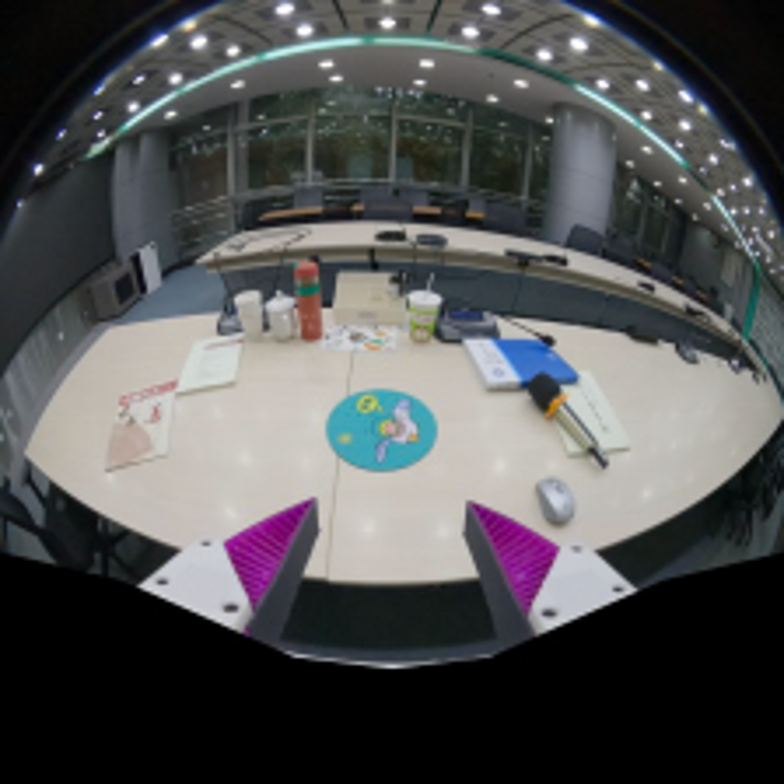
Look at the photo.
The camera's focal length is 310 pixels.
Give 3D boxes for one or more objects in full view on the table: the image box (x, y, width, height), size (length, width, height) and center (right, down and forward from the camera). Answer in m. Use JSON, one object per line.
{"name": "silver computer mouse", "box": [536, 476, 38, 49], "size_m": [0.083, 0.053, 0.036], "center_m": [0.287, 0.194, 0.465]}

